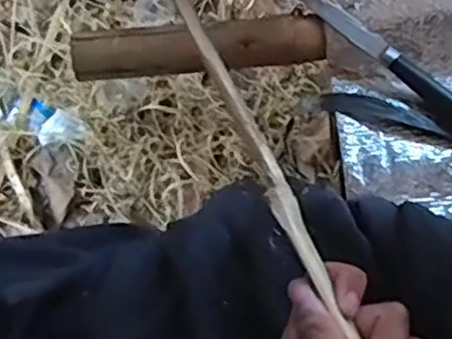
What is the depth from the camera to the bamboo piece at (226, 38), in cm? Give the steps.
Edge pixels: (71, 57), (325, 36)
Physical size across the line of sight ≈ 23.5 cm
Size in the image = √((325 − 71)² + (57 − 36)²) = 255 px
Focal length ≈ 690 px
Depth = focal length × physical size / size in the image = 690 × 23.5 / 255 = 63.6 cm
